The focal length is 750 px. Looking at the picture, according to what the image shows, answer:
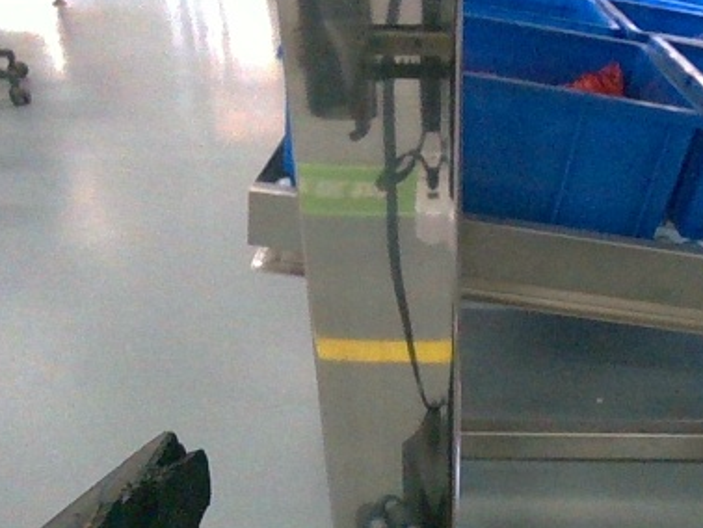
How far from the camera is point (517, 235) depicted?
83.4 centimetres

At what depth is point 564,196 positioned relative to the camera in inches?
33.70

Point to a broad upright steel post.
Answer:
(376, 281)

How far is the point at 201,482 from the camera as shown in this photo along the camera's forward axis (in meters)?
0.103

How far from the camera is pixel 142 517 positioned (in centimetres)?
8.6

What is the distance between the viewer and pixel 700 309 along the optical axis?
852 millimetres

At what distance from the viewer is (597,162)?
0.830 metres

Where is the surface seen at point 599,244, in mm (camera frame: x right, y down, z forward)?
(281, -22, 825)

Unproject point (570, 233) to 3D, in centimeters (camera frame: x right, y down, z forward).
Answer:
(24.7, -3.5, 82.9)

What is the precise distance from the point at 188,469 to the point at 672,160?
2.711 feet

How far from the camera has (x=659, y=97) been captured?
0.952m

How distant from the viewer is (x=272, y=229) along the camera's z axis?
2.855ft
